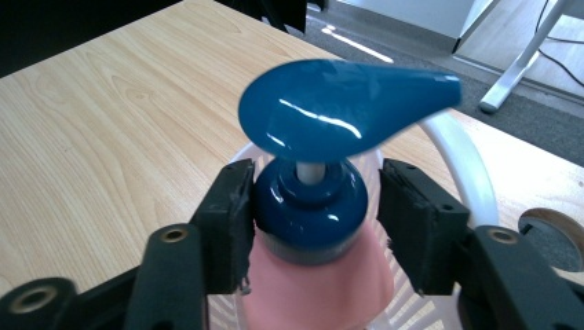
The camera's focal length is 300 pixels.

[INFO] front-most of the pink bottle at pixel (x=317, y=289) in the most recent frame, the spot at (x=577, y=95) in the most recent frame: the pink bottle at pixel (x=317, y=289) in the most recent frame
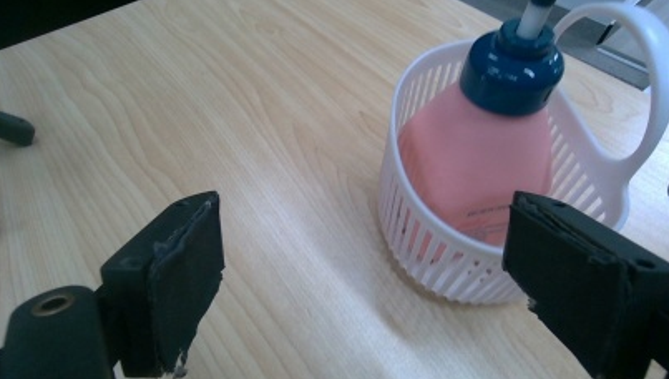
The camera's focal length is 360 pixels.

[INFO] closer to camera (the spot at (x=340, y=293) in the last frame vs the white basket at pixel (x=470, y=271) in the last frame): the white basket at pixel (x=470, y=271) in the last frame
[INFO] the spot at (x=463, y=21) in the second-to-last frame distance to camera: 130.0 cm
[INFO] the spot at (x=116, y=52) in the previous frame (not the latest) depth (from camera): 39.0 cm
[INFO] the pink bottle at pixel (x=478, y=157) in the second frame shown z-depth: 16.0 cm
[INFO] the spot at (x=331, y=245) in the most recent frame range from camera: 24.3 cm
